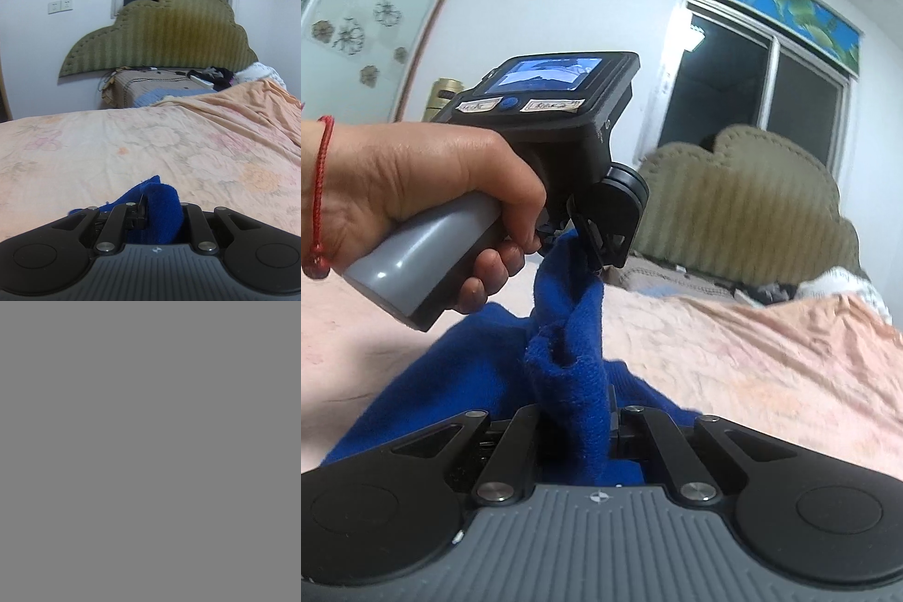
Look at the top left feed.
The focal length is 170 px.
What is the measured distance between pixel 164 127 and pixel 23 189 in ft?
1.171

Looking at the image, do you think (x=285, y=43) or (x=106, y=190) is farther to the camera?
(x=285, y=43)

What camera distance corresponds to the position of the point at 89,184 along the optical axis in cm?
28.4

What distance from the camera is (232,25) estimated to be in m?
1.181

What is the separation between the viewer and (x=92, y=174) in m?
0.304

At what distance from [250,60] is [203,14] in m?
0.820

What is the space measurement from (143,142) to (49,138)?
0.782 feet

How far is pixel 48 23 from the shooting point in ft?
2.472

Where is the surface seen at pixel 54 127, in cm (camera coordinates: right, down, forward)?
(-26.4, -6.3, 42.2)

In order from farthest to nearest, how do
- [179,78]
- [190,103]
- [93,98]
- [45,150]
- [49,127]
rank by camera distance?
[93,98] > [179,78] > [190,103] > [49,127] > [45,150]

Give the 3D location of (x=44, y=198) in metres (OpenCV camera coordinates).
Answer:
(-0.180, 0.080, 0.248)

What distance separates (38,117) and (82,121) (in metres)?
0.176

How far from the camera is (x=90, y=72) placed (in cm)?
108.6

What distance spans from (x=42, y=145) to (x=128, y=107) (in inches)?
22.06

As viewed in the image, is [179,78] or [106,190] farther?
[179,78]

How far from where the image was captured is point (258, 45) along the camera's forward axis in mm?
1428

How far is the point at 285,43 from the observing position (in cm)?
122.0

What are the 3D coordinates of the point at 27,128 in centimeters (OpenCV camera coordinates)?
(-36.5, -6.7, 41.6)

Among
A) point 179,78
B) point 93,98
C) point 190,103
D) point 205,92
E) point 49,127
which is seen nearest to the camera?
point 49,127

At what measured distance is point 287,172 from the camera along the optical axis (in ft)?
1.048

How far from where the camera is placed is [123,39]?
100.0cm

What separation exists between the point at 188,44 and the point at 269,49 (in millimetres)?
1185

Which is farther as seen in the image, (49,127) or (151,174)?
(49,127)
